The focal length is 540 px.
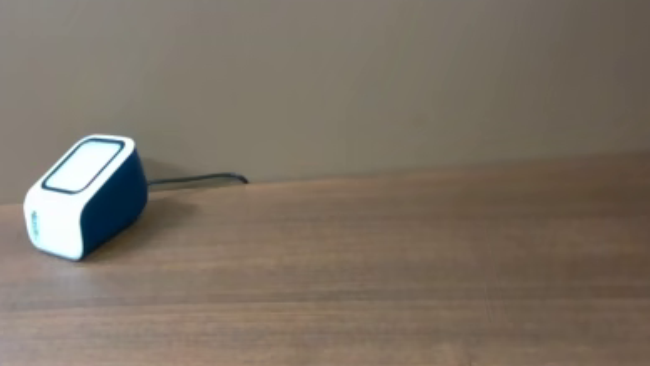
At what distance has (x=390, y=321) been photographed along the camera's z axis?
0.393m

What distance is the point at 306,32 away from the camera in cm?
56.2

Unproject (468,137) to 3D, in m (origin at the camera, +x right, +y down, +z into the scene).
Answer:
(0.154, -0.049, 0.609)

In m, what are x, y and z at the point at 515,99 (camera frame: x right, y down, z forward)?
(0.196, -0.086, 0.588)

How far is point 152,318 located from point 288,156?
266mm

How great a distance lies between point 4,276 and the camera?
49.6 cm

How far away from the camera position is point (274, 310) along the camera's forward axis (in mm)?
418

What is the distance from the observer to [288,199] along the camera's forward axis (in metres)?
0.588

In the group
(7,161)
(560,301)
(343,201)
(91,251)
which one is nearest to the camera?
(560,301)

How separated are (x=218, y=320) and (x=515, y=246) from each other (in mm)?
252

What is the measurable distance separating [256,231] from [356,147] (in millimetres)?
160

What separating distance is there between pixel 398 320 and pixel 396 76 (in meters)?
0.281

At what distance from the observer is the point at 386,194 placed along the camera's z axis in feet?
1.895

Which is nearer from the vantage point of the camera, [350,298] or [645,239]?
[350,298]

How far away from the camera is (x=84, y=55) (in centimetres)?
57.7

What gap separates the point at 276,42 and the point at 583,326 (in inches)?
14.96

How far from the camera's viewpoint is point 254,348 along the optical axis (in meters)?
0.379

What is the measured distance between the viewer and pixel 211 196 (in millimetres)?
616

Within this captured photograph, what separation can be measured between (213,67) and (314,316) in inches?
12.09

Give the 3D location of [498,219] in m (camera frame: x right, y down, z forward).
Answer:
(0.156, 0.034, 0.510)

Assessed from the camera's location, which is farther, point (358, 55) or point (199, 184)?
point (199, 184)

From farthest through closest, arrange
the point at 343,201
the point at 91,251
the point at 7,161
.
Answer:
the point at 7,161, the point at 343,201, the point at 91,251

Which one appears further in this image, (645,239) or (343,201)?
(343,201)
